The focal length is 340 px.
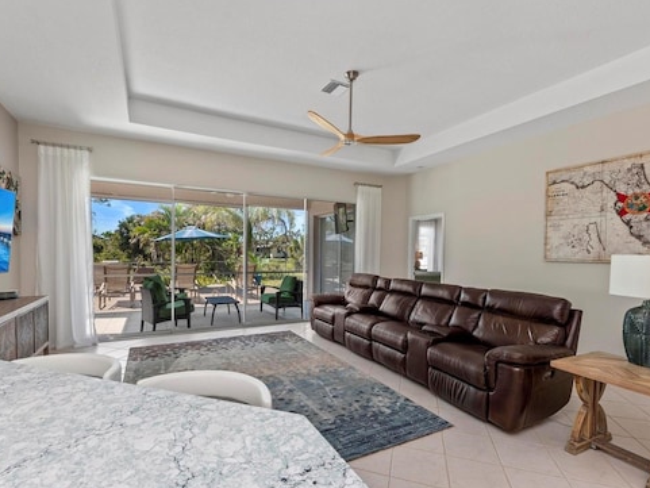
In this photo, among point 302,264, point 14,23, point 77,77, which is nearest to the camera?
point 14,23

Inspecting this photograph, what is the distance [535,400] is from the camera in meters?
2.59

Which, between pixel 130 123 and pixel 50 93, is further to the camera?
pixel 130 123

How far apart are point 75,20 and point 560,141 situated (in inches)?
198

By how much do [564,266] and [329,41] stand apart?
374 cm

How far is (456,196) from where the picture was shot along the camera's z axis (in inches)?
229

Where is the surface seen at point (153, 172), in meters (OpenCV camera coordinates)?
(-2.45, -1.02, 4.77)

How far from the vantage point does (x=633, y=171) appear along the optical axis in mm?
3723

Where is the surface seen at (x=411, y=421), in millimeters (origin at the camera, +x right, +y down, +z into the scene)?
(644, 1336, 2667)

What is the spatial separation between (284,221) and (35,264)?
352 cm

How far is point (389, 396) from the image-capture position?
3.05 meters

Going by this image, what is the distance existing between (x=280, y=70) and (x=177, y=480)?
3.43 metres

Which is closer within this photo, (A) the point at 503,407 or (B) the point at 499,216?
(A) the point at 503,407

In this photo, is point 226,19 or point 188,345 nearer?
point 226,19

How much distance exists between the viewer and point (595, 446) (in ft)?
7.91

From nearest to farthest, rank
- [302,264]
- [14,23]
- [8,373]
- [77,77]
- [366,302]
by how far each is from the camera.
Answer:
[8,373] < [14,23] < [77,77] < [366,302] < [302,264]

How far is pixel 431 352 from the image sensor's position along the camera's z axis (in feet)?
10.2

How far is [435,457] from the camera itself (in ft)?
7.42

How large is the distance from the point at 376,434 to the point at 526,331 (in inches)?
64.6

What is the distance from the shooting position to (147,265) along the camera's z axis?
191 inches

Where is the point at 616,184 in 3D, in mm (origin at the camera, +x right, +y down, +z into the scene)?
(3102, -639, 3841)

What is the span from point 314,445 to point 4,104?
4.69m

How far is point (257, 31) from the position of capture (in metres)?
2.70
